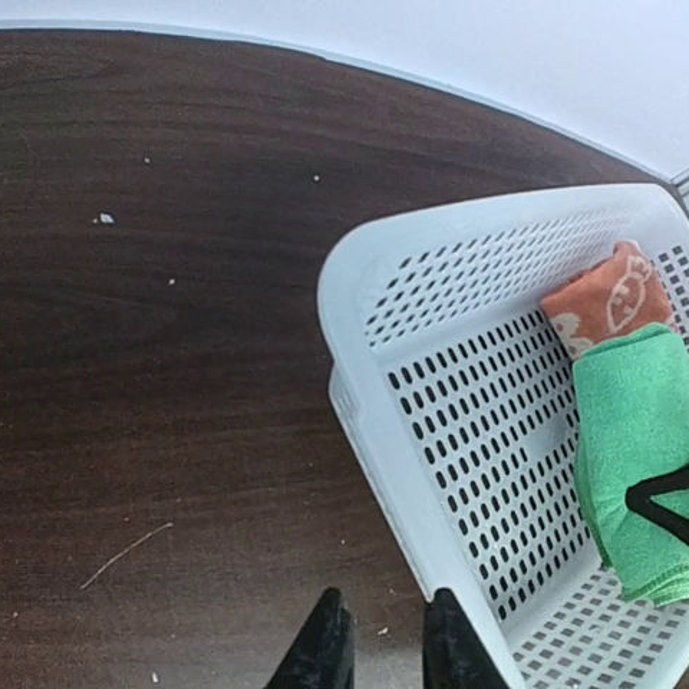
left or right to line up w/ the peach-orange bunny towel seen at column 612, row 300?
right
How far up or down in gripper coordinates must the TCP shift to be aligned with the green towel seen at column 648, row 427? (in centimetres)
4.8 centimetres down
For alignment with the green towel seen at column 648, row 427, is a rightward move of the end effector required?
yes
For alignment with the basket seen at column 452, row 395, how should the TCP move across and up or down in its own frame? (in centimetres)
4.0 centimetres right, then 5.8 centimetres down
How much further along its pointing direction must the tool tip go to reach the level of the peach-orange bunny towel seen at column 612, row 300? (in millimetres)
248 millimetres
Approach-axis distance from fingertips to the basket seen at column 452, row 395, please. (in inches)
7.9 inches
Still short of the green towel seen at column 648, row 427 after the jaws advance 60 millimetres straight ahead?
yes
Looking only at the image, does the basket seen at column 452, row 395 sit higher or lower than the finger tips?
higher
